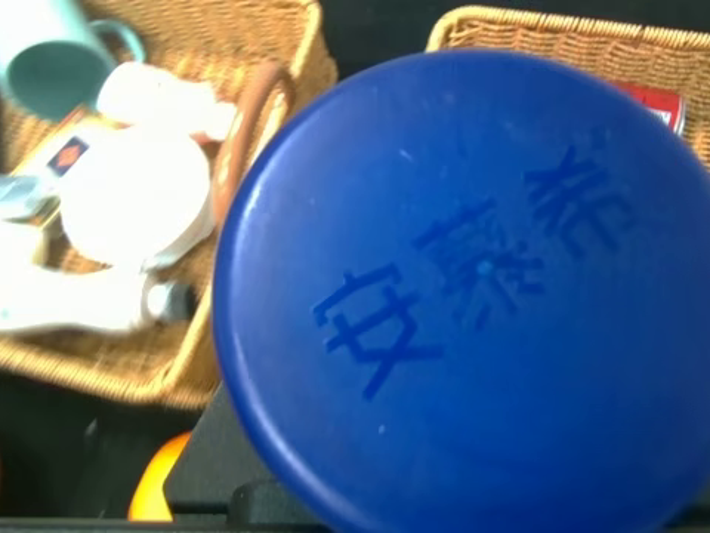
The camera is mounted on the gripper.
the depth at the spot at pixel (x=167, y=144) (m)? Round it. 0.38 meters
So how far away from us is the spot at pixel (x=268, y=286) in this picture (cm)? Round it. 6 centimeters
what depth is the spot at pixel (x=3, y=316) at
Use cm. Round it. 34 centimeters
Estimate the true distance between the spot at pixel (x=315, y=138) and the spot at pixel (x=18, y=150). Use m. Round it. 0.49 meters
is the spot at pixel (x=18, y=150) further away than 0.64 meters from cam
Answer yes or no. No
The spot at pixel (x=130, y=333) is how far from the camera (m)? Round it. 0.36 meters
